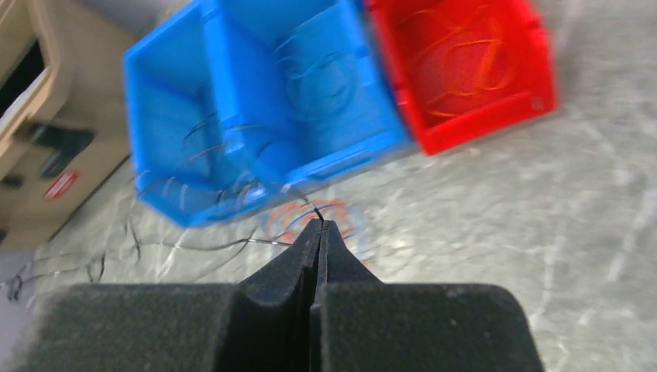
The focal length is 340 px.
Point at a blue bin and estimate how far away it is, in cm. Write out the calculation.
Pixel: (194, 186)
Edges: (148, 35), (213, 221)
Size in the image = √((213 - 148)² + (221 - 35)²) = 197 px
Real size ≈ 24.8 cm
Distance = focal length · real size / size in the image = 340 · 24.8 / 197 = 42.8 cm
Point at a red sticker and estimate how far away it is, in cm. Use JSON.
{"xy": [69, 180], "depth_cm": 54.6}
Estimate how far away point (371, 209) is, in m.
0.38
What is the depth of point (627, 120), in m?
0.29
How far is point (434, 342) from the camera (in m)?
0.03
